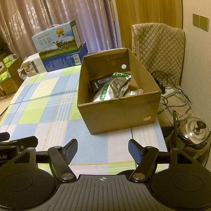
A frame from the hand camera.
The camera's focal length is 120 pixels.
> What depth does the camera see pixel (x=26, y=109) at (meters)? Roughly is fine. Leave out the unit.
0.54
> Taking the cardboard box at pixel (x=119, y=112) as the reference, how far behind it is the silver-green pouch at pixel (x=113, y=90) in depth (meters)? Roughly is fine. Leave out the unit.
0.09
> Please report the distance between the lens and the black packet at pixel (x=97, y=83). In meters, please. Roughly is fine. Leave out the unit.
0.49
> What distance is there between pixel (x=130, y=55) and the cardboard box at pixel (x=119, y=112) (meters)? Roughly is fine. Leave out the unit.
0.31
